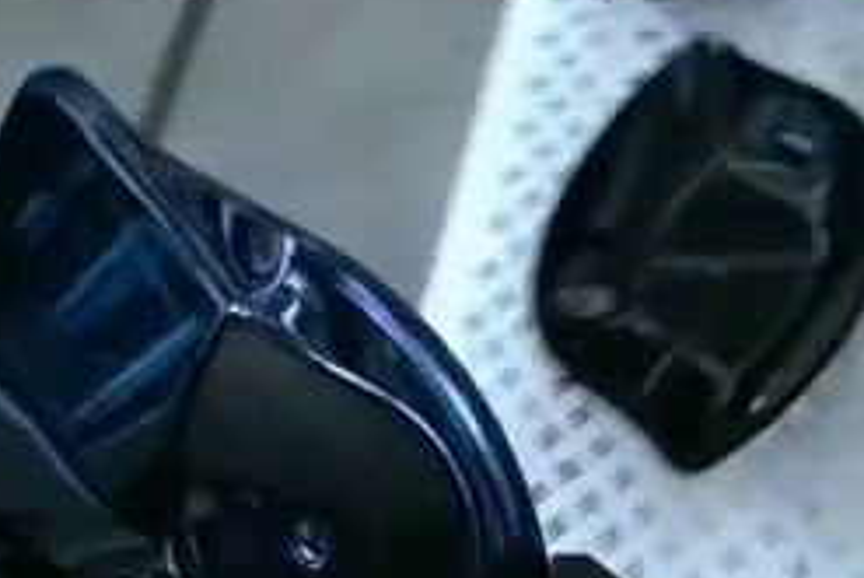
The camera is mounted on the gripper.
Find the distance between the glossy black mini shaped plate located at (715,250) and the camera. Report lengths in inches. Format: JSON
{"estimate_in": 11.3}
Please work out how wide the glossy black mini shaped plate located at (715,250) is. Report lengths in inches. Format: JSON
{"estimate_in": 3.6}
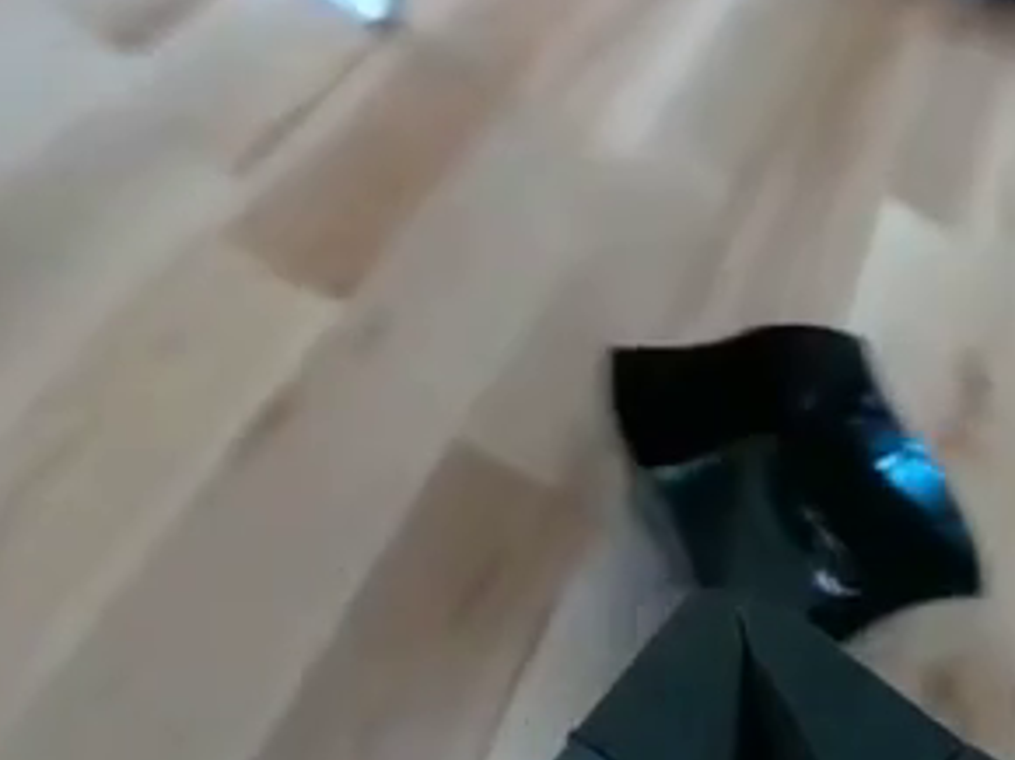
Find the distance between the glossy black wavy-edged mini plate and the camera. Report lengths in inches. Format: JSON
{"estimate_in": 11.6}
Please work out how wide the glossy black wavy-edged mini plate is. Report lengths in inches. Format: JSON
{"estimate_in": 2.8}
